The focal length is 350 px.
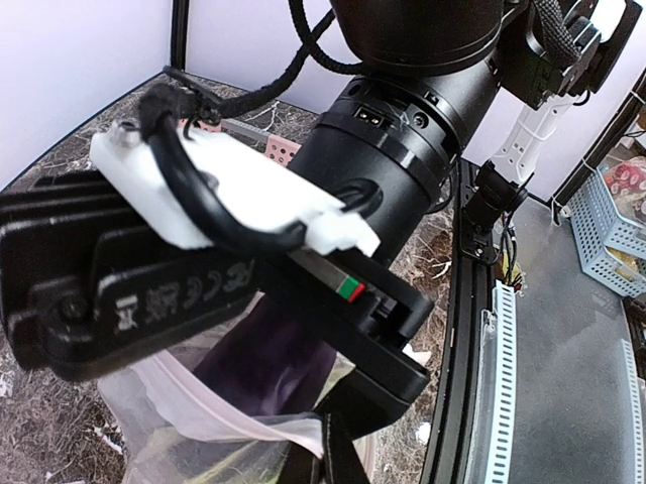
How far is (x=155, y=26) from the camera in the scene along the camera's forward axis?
62.6cm

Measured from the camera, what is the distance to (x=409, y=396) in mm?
92

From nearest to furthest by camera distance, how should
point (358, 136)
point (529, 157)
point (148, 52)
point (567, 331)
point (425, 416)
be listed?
point (358, 136)
point (425, 416)
point (529, 157)
point (567, 331)
point (148, 52)

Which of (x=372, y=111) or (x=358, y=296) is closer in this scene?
(x=358, y=296)

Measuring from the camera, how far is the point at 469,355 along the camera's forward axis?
42.0 centimetres

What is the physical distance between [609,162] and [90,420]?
103.1 cm

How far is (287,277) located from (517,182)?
481 mm

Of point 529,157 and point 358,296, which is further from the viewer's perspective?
point 529,157

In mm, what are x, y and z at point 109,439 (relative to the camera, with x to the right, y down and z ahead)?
(-202, 193, 262)

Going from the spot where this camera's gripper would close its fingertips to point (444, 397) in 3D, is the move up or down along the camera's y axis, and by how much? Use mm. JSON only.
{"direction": "down", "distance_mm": 134}

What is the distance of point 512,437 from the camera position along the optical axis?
34.7 centimetres

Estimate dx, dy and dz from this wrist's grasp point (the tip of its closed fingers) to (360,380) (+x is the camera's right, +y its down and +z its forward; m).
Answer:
(0.011, -0.014, 0.003)

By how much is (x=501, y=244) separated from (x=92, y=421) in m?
0.663

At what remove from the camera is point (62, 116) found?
491 millimetres

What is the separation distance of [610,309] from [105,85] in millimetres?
1162

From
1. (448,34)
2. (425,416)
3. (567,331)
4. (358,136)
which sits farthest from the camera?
(567,331)

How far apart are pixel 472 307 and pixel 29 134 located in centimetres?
77.5

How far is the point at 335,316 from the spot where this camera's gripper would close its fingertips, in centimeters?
3.4

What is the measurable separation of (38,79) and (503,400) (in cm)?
85.9

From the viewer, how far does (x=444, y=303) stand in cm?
46.4

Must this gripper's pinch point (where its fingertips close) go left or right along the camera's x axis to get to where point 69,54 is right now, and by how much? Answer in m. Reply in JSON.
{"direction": "left", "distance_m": 0.437}

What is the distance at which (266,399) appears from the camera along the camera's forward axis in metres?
0.153

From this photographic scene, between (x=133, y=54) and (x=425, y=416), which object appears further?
(x=133, y=54)

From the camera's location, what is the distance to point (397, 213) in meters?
0.121

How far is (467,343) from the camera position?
1.402 feet

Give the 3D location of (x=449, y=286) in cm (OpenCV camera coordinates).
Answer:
(20.1, 6.5, 48.4)

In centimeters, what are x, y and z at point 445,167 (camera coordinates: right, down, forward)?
(5.3, -3.0, 13.0)
